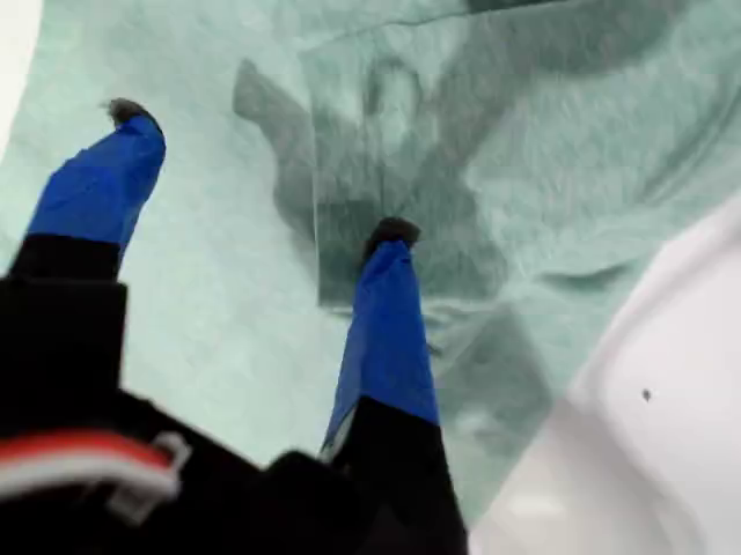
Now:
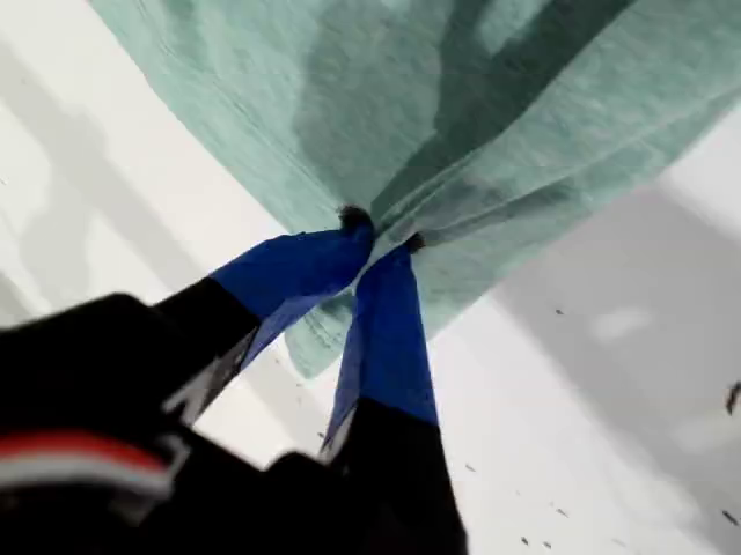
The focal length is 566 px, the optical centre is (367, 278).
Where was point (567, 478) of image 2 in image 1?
out of view
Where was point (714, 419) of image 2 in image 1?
out of view
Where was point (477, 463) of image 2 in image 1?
out of view
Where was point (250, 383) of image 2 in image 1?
out of view
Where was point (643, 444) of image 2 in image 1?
out of view
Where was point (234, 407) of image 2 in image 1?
out of view
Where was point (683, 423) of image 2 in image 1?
out of view
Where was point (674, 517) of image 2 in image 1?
out of view
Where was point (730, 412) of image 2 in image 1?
out of view
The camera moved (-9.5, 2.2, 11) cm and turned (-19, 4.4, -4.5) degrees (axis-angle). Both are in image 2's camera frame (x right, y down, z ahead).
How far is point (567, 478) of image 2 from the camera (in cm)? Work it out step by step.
Same point in image 1: out of view, so can't triangulate
Estimated depth ≈ 19.6 cm
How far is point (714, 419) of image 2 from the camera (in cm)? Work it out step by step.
Same point in image 1: out of view, so can't triangulate
Estimated depth ≈ 15.7 cm
